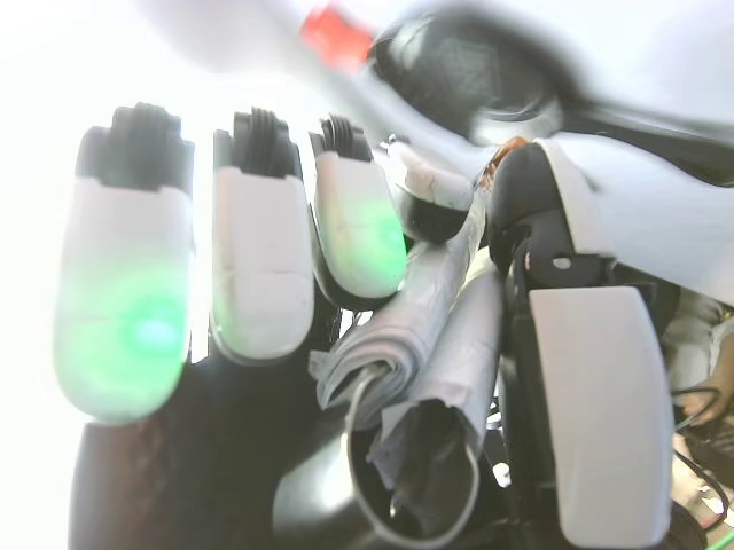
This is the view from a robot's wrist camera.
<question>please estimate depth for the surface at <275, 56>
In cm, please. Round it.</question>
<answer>around 35 centimeters</answer>
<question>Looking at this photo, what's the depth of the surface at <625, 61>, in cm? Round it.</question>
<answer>around 20 centimeters</answer>
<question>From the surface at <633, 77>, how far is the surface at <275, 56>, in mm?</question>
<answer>around 305 millimeters</answer>
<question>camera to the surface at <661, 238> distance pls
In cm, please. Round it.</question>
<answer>around 42 centimeters</answer>
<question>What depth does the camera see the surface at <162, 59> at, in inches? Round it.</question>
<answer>around 12 inches</answer>
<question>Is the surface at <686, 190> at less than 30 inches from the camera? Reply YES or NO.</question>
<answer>YES</answer>
